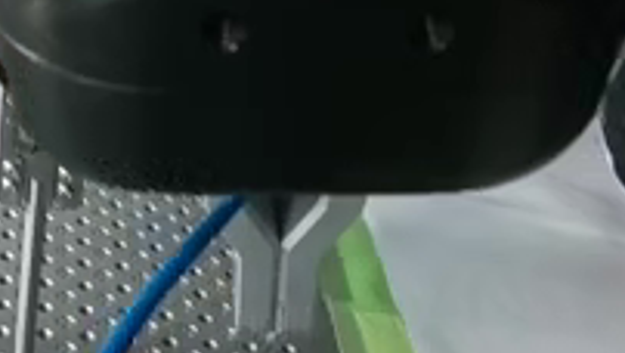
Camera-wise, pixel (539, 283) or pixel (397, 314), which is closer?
Pixel (397, 314), I think.
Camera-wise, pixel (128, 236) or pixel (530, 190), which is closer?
Pixel (128, 236), I think.
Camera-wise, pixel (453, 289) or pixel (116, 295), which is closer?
Pixel (116, 295), I think.
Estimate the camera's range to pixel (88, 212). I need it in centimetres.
I'd say 52.4 centimetres.
